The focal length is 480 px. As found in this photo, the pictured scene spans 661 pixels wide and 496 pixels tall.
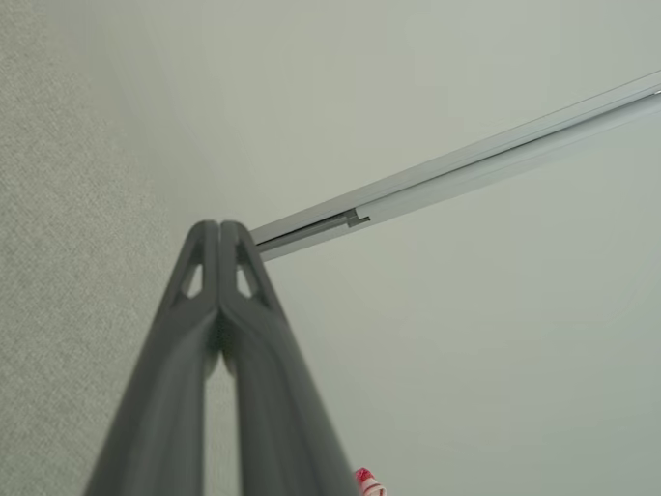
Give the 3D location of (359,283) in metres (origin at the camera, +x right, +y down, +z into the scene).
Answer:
(0.045, 0.059, 0.829)

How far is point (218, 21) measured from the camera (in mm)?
608

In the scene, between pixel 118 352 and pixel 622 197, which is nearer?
pixel 118 352

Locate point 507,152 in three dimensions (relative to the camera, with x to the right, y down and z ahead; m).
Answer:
(0.246, -0.137, 0.724)

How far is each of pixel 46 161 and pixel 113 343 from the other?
10.9cm

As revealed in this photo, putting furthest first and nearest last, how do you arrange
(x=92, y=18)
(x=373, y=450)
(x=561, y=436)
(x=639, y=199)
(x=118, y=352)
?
(x=373, y=450) → (x=561, y=436) → (x=639, y=199) → (x=92, y=18) → (x=118, y=352)

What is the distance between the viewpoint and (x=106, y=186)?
29.3 cm

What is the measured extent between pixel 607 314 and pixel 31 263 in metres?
0.849

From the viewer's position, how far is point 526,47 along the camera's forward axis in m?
0.651

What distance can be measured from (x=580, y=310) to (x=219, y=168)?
61.0 cm

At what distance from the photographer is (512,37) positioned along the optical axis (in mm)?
643

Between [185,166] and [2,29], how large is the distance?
1.443 feet

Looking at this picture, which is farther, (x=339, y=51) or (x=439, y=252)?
(x=439, y=252)

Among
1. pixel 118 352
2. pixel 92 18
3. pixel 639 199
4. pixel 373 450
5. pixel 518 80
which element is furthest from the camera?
pixel 373 450

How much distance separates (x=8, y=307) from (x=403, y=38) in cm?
58.9

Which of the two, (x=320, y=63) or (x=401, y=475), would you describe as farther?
(x=401, y=475)

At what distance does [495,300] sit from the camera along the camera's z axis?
0.840 metres

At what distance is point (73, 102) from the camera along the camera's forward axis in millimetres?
291

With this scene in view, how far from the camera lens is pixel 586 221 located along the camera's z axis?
2.534 ft

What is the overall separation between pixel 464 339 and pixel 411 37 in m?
0.506

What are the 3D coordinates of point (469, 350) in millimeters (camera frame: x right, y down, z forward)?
(228, 171, 887)

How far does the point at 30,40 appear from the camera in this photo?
0.268m

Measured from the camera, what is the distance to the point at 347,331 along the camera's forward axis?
879 mm
